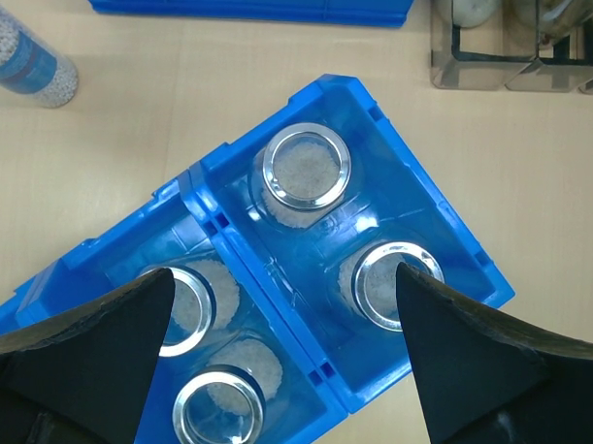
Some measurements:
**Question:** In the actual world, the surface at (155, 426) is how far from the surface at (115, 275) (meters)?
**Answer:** approx. 0.154 meters

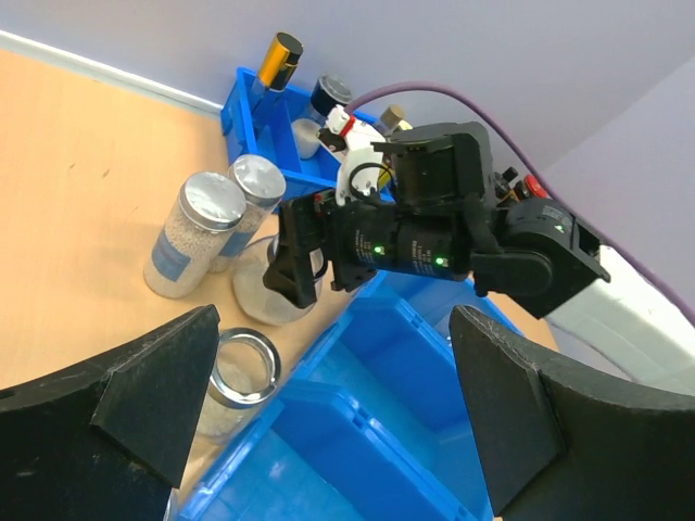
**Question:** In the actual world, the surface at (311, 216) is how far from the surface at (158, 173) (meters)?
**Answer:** approx. 0.283 meters

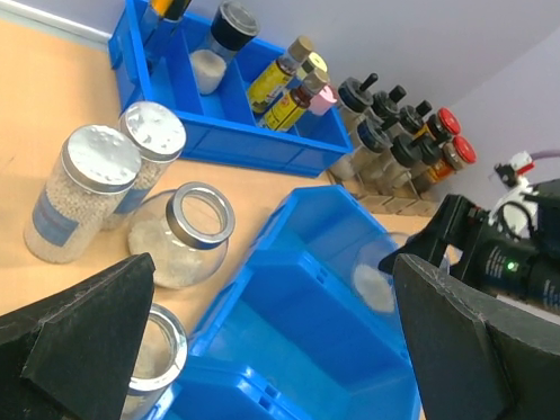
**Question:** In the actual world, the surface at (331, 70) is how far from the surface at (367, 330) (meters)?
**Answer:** approx. 0.508 meters

